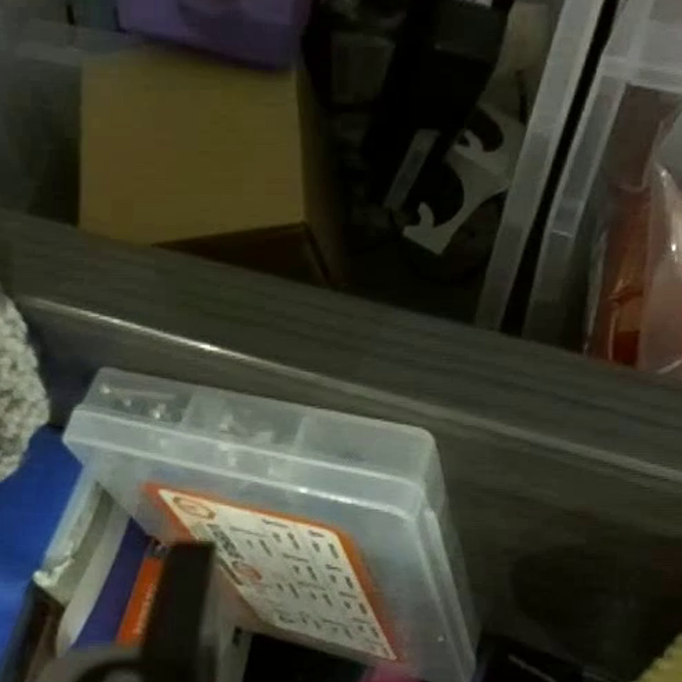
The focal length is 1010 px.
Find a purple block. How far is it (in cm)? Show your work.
Position in the image: (227, 13)
Endpoints: (120, 20), (305, 20)
Size in pixels = 305 − 120 = 185 px
Physical size ≈ 7.8 cm
Depth = focal length × physical size / size in pixels = 1010 × 7.8 / 185 = 42.6 cm
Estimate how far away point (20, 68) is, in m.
0.485
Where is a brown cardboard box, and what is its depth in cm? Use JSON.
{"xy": [207, 178], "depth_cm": 42.9}
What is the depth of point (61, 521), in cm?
32.4
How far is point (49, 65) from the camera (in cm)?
48.0
